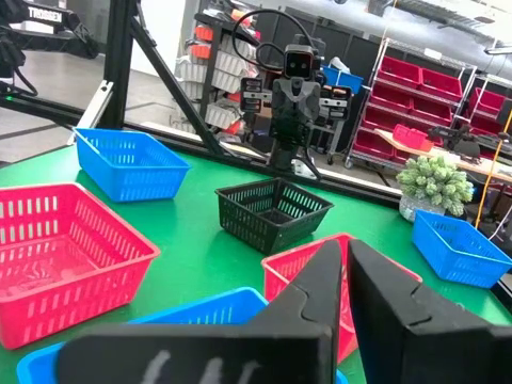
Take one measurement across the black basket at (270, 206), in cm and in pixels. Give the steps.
Physical size ≈ 14.6 cm
Opposite edges: (219, 189), (310, 234)
Size in the image = sqrt((310 - 219)^2 + (234 - 189)^2) = 102 px
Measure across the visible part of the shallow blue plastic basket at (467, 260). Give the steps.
Physical size ≈ 15.5 cm
Opposite edges: (416, 217), (493, 283)
Size in the image = sqrt((493 - 416)^2 + (283 - 217)^2) = 101 px
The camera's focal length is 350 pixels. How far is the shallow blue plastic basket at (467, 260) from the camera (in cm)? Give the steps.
Distance = focal length * physical size / size in the image = 350 * 15.5 / 101 = 53.7 cm
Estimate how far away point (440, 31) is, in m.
4.63
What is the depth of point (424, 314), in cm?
6.1
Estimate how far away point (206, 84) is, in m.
2.65
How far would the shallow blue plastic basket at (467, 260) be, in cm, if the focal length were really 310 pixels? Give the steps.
Distance = focal length * physical size / size in the image = 310 * 15.5 / 101 = 47.6 cm
